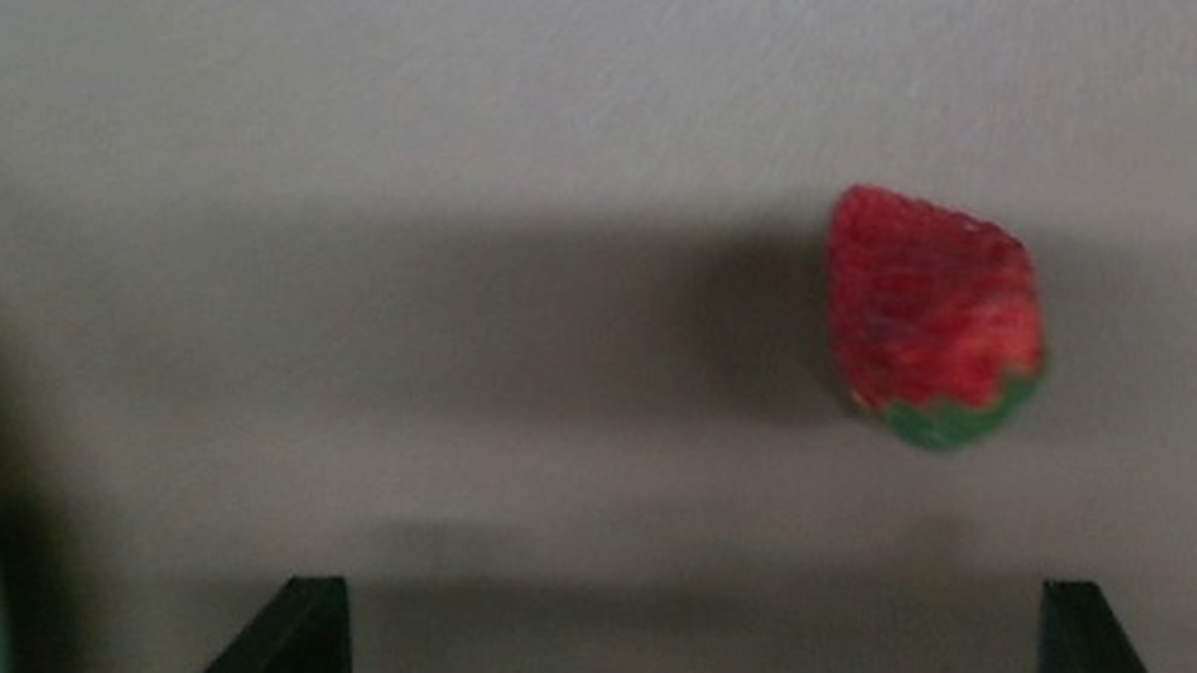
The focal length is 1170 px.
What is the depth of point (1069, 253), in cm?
18.1
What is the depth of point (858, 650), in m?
0.184
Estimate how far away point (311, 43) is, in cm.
17.6
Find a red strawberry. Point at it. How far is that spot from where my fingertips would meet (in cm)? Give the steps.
Where the fingertips would meet: pixel (697, 606), depth ≈ 16.4 cm
Red strawberry: pixel (930, 289), depth ≈ 14.8 cm
Ahead = object depth − fingertip depth = 14.8 − 16.4 = -1.6 cm
Right of the fingertips ≈ 3.1 cm
Down from the fingertips ≈ -4.7 cm
Straight-line distance = √(ahead² + right² + down²) = √((-1.6)² + 3.1² + (-4.7)²) = 5.9 cm
